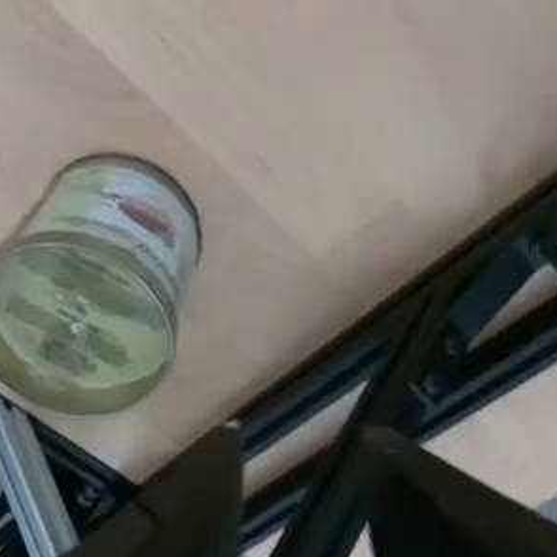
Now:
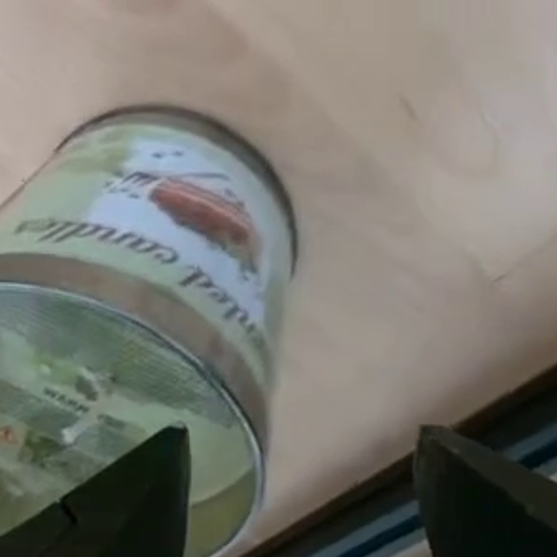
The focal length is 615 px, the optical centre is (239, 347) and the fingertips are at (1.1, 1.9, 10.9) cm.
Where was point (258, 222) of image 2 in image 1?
[174, 221]
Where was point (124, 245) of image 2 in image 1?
[108, 229]
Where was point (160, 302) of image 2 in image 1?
[126, 256]
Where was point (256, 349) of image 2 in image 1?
[172, 285]
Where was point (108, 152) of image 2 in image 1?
[95, 182]
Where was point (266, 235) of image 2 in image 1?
[178, 228]
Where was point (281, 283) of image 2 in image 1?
[187, 256]
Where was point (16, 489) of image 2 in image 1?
[32, 372]
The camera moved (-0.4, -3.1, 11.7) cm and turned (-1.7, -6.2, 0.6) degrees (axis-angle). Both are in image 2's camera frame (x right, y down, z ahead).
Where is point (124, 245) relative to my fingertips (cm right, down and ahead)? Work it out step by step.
Match in image 1: (108, 229)
Lens distortion: small
Without the rotation = (108, 229) rotated by (1.7, 6.2, -0.6) degrees = (174, 213)
Parallax in x = 174 - 124 = 50 px
Pixels from centre = 174 - 239 = -65 px
Depth = (focal length * move right - pixels from centre * move ahead) / parallax = (615 * (-0.4) - (-65) * 11.7) / 50 = (-246 - (-760.5)) / 50 = 514.5 / 50 = 10.3 cm
Right of the camera = (x - centre x) * depth / focal length = (124 - 239) * 10.3 / 615 = -1.9 cm
Down from the camera = (y - centre y) * depth / focal length = (245 - 347) * 10.3 / 615 = -1.7 cm
From the fingertips = (right, down, depth) - fingertips = (-1.9, -1.7, 10.3) - (1.1, 1.9, 10.9) = (-3.0, -3.6, -0.6) cm
Between the fingers? no
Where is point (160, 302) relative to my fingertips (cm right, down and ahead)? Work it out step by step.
Match in image 1: (126, 256)
Lens distortion: small
Without the rotation = (126, 256) rotated by (1.7, 6.2, -0.6) degrees = (192, 239)
Parallax in y = 239 - 302 = -63 px
Pixels from centre = 239 - 347 = -108 px
Depth = (focal length * move down - pixels from centre * move ahead) / parallax = (615 * (-3.1) - (-108) * 11.7) / (-63) = (-1906.5 - (-1263.6)) / (-63) = -642.9 / (-63) = 10.2 cm
Right of the camera = (x - centre x) * depth / focal length = (160 - 239) * 10.2 / 615 = -1.3 cm
Down from the camera = (y - centre y) * depth / focal length = (302 - 347) * 10.2 / 615 = -0.7 cm
From the fingertips = (right, down, depth) - fingertips = (-1.3, -0.7, 10.2) - (1.1, 1.9, 10.9) = (-2.4, -2.6, -0.7) cm
Between the fingers? no
